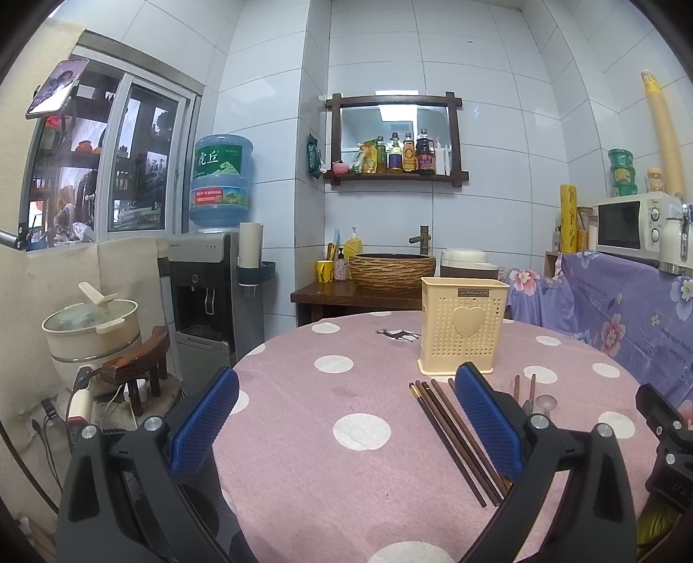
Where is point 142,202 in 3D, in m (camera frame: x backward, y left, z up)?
(-0.865, 0.860, 0.342)

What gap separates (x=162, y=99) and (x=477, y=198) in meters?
1.650

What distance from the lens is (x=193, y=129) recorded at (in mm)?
989

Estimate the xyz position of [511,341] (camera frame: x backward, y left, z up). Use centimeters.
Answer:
(-52.5, -37.9, -13.6)

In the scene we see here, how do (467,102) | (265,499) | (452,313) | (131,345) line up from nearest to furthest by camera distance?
1. (265,499)
2. (452,313)
3. (131,345)
4. (467,102)

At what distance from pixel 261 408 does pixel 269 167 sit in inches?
41.18

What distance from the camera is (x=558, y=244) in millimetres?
1126

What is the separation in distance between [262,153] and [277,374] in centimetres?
102.6

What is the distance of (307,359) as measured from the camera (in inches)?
18.88

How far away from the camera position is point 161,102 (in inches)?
31.11

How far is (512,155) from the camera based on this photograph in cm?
118.4

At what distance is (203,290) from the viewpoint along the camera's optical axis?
945mm

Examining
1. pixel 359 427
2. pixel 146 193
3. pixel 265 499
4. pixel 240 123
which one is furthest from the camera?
pixel 240 123

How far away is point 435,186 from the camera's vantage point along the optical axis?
132.0 centimetres

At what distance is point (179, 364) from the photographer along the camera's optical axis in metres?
1.006

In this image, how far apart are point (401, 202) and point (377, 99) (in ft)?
2.066

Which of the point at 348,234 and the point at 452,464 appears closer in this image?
the point at 452,464

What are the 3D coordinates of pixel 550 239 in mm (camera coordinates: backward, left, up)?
(-1204, -1170, 251)

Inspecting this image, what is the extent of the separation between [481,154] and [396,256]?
0.763 metres

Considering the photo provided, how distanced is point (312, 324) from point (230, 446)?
1.491 feet

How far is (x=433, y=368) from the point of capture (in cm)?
41.4

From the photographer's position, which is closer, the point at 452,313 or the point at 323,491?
the point at 323,491

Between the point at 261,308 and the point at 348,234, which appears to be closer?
the point at 261,308
